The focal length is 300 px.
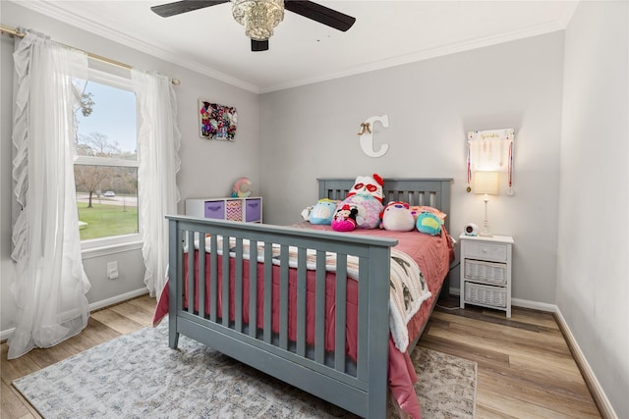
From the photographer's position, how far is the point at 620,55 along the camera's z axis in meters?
1.44

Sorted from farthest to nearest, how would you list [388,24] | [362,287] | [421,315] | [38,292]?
[388,24] > [38,292] > [421,315] > [362,287]

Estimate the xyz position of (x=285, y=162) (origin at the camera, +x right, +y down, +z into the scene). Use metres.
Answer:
(-0.39, -0.64, 4.13)

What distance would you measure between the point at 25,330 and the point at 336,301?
7.10ft

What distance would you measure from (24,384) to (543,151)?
3962 mm

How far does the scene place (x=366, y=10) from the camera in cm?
233

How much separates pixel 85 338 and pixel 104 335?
12 cm

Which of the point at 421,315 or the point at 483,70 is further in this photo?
the point at 483,70

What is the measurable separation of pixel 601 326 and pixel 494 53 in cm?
237

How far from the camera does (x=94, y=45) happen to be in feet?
8.32

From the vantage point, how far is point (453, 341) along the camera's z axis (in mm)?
2152

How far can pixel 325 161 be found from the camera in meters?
3.79

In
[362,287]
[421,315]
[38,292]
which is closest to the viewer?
[362,287]

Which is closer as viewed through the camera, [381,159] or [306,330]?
[306,330]

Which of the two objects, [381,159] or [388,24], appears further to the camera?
[381,159]

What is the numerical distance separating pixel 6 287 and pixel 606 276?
366 centimetres

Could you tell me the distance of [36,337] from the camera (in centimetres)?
206

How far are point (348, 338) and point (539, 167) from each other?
7.89ft

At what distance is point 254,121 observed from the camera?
4.24 metres

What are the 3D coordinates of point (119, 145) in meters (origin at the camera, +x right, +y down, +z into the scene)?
(-1.82, -0.59, 2.84)

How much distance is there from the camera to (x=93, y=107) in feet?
8.63

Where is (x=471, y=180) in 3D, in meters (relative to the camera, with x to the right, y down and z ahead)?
(1.47, -0.28, 2.85)

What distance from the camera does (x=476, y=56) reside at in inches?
113
